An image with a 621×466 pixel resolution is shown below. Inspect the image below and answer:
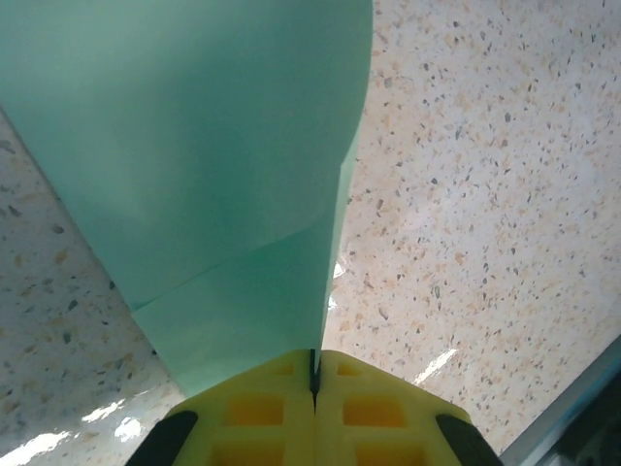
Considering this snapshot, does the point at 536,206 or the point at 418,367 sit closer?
the point at 418,367

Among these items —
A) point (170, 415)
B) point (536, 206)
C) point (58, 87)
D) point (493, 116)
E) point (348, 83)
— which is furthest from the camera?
point (536, 206)

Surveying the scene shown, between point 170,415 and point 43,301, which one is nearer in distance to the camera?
point 170,415

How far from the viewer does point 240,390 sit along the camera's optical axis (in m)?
0.070

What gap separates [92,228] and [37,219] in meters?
0.012

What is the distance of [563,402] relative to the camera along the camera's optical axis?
20.7 cm

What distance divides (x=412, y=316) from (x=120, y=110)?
0.119 meters

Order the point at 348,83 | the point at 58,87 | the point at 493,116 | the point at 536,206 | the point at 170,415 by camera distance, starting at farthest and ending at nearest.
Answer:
the point at 536,206 → the point at 493,116 → the point at 348,83 → the point at 58,87 → the point at 170,415

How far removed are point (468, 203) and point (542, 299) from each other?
0.076m

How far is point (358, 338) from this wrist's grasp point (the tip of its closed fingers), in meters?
0.045

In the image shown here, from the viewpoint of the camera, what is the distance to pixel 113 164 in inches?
3.56

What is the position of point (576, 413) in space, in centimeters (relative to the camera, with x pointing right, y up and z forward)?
(15.3, -10.4, 21.5)

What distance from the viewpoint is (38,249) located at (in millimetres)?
88

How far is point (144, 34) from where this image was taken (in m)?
0.090

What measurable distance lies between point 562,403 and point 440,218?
14.7 centimetres

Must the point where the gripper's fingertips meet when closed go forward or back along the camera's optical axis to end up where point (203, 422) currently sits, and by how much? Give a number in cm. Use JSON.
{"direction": "back", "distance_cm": 3.4}

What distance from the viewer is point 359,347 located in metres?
0.136

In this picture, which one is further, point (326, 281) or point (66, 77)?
point (326, 281)

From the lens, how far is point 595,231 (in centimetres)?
19.8

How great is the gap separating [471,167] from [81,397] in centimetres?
15.0

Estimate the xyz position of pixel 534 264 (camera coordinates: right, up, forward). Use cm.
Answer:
(10.6, -1.5, 17.7)

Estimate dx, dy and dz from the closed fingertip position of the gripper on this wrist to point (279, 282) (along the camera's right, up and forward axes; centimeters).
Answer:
(-1.1, 1.9, 2.4)

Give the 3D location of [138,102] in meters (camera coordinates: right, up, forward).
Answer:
(-0.042, 0.032, 0.091)

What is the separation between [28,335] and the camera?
0.295 ft

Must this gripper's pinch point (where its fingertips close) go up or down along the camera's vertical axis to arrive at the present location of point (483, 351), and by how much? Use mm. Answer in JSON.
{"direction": "down", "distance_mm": 19}

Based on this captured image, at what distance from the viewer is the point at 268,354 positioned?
0.119m

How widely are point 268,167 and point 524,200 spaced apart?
122 millimetres
